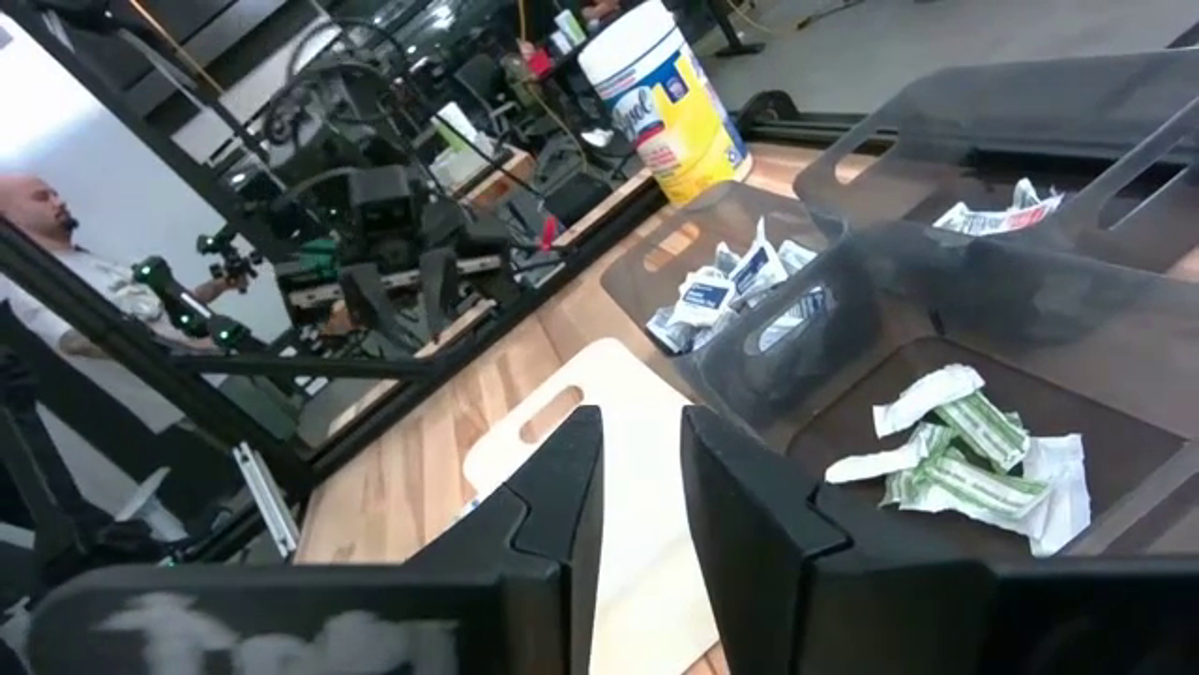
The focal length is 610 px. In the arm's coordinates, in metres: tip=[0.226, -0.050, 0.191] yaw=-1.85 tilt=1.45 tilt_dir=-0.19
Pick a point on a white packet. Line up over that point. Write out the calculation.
White packet: at (950, 383)
Where the gripper would land: below the image
Gap right in the image ~ 0.075 m
Gap up in the image ~ 0.172 m
Image right, in the arm's axes = (cos(yaw), sin(yaw)) = (cos(-1.85), sin(-1.85)) = (-0.276, -0.961)
Image up, in the arm's axes = (-sin(yaw), cos(yaw)) = (0.961, -0.276)
Move = gap right * image right + gap up * image up = 0.075 * (-0.276, -0.961) + 0.172 * (0.961, -0.276) = (0.145, -0.120) m
Goal = tip + move = (0.226, -0.050) + (0.145, -0.120) = (0.371, -0.170) m
Distance to move = sqrt(0.145**2 + (-0.120)**2) = 0.188 m
Lined up before moving (within 0.02 m)? 0.188 >= 0.02, so no
